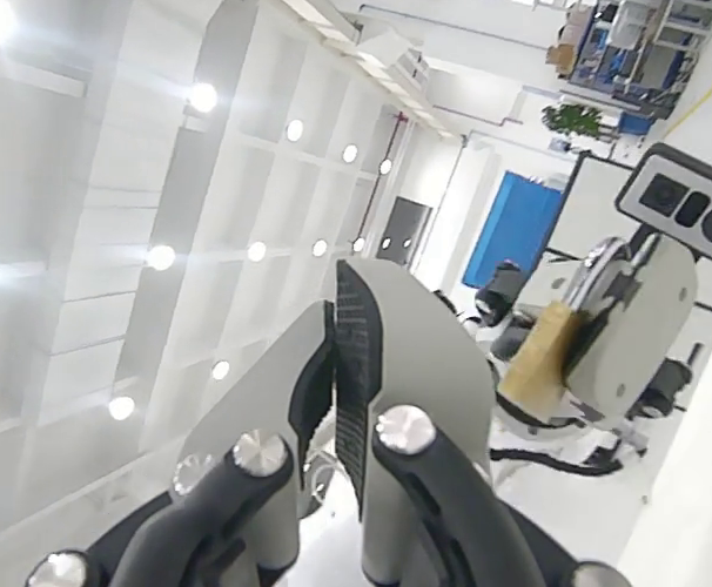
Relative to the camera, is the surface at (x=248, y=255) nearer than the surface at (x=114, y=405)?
no
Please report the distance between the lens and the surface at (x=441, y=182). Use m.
6.5
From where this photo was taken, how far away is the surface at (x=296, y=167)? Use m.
5.5
